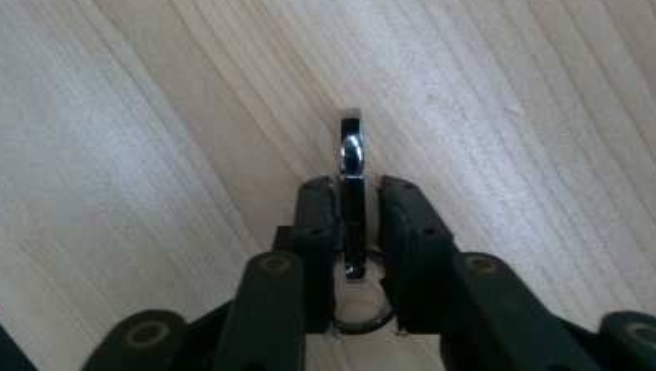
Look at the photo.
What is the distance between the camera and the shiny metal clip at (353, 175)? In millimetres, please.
I'd estimate 85 millimetres.
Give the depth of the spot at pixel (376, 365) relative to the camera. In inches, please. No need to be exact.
Depth: 5 inches.
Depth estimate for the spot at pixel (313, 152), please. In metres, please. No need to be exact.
About 0.11 metres from the camera.
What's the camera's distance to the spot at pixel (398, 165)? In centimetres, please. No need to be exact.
About 11 centimetres from the camera.
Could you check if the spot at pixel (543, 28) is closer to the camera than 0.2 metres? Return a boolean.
true
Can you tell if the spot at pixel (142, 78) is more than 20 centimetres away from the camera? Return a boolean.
false
